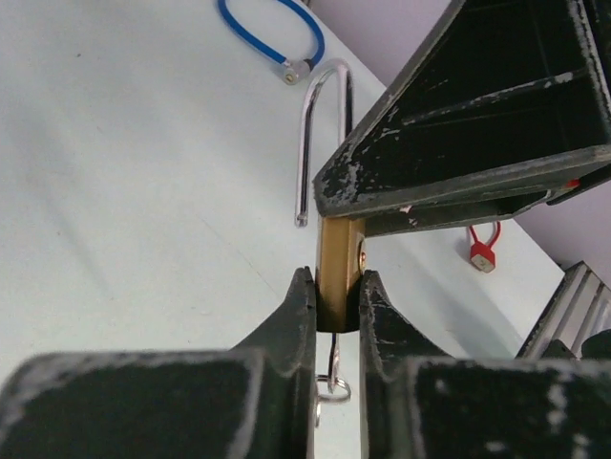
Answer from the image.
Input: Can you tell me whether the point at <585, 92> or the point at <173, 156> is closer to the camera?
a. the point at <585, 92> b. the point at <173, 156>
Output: a
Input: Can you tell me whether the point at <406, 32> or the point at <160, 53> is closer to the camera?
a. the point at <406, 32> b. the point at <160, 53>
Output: b
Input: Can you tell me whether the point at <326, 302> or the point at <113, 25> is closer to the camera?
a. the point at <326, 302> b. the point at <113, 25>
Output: a
